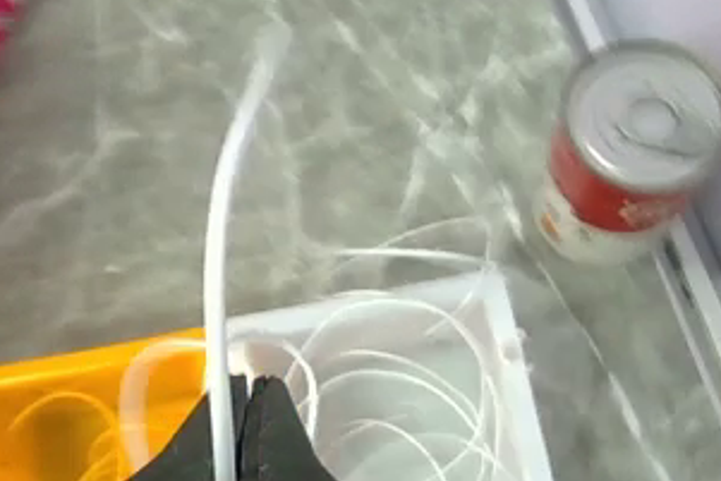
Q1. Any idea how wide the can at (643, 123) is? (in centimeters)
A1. 6.2 centimeters.

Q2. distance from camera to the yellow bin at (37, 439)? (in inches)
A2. 17.5 inches.

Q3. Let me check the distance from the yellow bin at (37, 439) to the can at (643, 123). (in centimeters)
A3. 30.3 centimeters.

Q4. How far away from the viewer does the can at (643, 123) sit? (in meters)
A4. 0.379 meters.

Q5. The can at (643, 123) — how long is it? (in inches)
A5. 4.0 inches.

